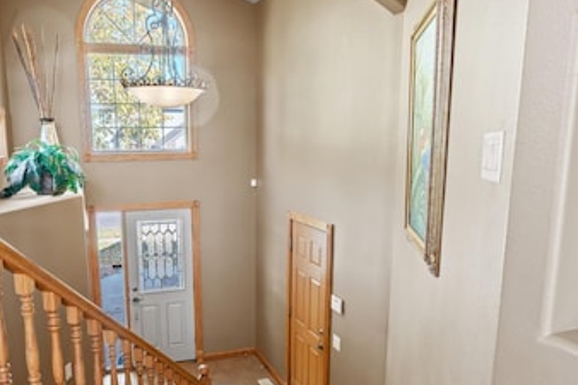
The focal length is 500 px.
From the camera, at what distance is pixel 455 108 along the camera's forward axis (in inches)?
78.2

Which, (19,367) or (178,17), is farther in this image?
(178,17)

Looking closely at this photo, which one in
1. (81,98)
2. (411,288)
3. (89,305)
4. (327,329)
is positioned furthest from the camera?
(81,98)

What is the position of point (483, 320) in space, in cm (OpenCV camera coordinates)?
(61, 42, 166)

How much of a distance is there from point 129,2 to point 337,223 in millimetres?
3704

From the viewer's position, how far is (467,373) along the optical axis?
1762 millimetres

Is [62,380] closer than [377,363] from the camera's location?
Yes

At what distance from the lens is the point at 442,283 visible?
6.87 feet

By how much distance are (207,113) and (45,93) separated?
188cm

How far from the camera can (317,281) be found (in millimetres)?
4837

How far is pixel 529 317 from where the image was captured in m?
0.92

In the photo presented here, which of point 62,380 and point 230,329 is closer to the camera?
point 62,380

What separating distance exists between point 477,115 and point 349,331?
282cm

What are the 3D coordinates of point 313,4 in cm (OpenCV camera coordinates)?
(20, -170, 480)

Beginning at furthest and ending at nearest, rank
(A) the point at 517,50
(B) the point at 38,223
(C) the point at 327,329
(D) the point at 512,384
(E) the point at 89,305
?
(C) the point at 327,329 → (B) the point at 38,223 → (E) the point at 89,305 → (A) the point at 517,50 → (D) the point at 512,384

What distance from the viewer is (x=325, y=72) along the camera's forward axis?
181 inches

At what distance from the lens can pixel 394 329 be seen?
3.01 metres

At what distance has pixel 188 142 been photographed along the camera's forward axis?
20.2 ft

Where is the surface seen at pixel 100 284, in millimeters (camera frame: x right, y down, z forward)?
(-2382, 1163, 5983)

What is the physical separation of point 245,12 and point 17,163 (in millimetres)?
3659

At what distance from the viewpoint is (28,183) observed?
140 inches

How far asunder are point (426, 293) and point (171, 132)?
4.52 m

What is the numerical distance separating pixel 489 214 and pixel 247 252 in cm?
510
